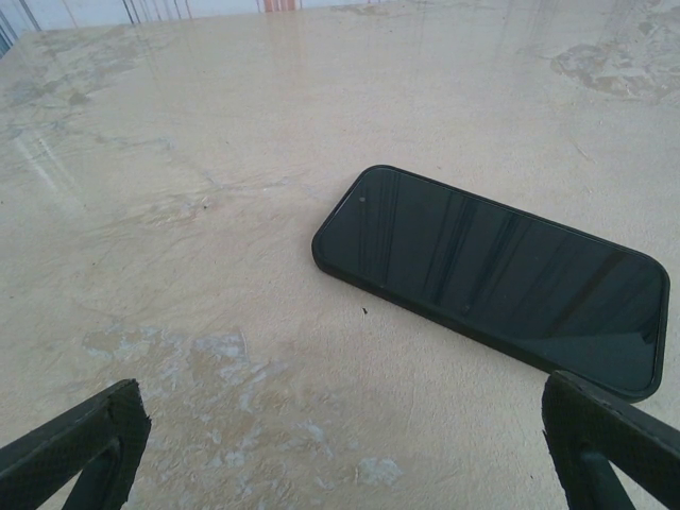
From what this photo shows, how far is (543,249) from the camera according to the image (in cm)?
19.5

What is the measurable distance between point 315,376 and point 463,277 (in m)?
0.080

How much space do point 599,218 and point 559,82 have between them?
0.136 m

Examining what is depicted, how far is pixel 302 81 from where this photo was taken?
12.30 inches

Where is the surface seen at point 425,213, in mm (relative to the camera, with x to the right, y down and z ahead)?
(46, -20, 212)

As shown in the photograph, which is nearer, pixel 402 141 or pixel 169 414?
pixel 169 414

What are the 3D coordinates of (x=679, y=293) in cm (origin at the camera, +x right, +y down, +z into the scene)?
(15.4, 1.9, 18.4)

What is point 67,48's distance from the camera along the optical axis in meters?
0.364

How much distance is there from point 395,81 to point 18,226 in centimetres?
26.0

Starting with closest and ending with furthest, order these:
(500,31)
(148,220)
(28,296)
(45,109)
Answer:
(28,296)
(148,220)
(45,109)
(500,31)

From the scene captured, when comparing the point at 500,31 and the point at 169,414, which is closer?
the point at 169,414

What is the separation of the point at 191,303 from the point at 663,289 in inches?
8.26

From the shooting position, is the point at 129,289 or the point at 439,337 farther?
the point at 129,289

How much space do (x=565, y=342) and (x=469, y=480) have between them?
0.068 meters

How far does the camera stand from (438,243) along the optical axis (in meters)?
0.200

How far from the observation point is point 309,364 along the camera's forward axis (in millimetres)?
171

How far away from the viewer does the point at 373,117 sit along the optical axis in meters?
0.278

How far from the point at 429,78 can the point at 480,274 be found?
0.183 metres

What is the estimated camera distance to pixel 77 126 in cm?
28.7

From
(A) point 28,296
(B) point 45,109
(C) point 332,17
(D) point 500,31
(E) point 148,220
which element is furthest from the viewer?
(C) point 332,17

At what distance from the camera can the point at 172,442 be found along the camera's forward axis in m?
0.154

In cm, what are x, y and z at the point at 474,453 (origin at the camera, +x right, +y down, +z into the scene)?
(5.0, 7.2, 14.7)

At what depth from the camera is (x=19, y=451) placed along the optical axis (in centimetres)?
6.3
